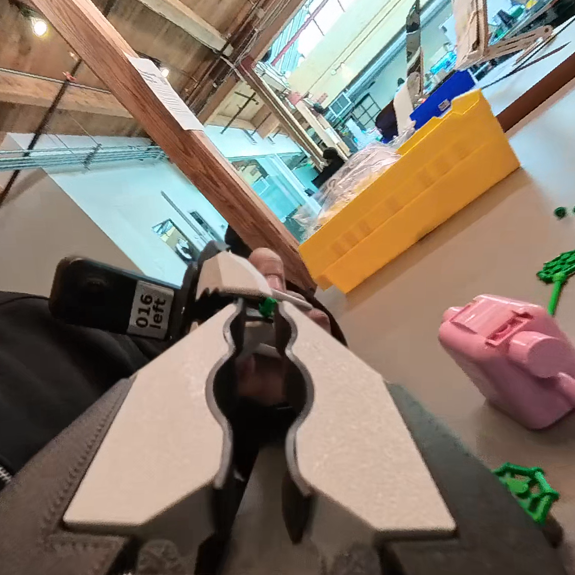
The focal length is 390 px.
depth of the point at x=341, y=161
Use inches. about 187.2 inches
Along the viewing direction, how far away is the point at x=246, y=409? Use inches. about 14.8 inches
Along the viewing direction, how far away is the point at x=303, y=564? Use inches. about 7.7 inches
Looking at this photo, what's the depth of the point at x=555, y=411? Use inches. about 6.7 inches
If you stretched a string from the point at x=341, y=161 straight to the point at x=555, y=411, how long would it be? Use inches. about 189.7 inches
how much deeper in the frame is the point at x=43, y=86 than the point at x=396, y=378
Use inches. about 135.5 inches
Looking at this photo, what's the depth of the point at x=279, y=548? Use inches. about 8.7 inches
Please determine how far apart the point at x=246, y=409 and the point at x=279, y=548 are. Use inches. about 6.5 inches
